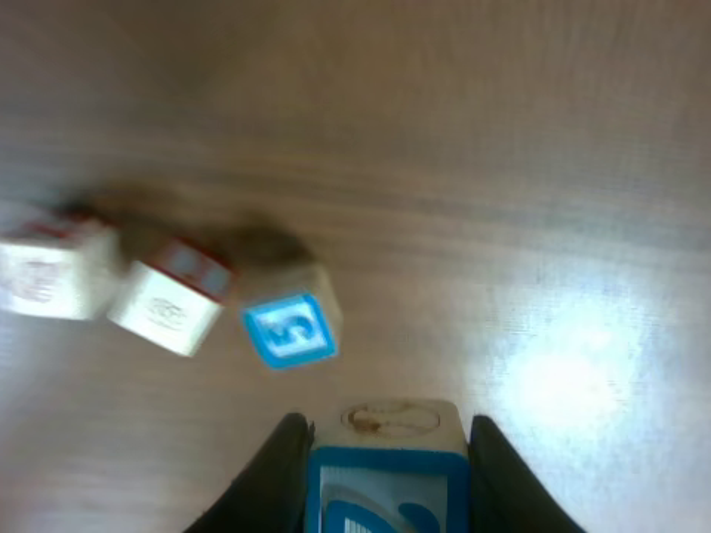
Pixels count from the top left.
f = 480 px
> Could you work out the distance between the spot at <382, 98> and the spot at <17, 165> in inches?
A straight line from the spot at <382, 98> to the spot at <17, 165> would be 5.7 inches long.
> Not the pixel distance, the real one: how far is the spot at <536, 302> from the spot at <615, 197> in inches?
The spot at <536, 302> and the spot at <615, 197> sit about 2.2 inches from each other.
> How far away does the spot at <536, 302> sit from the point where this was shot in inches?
The depth of the spot at <536, 302> is 8.4 inches.
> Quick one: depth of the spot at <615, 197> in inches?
As far as I can tell, the spot at <615, 197> is 7.5 inches from the camera.
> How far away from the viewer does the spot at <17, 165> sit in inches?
Along the camera's viewing axis, the spot at <17, 165> is 7.7 inches out.
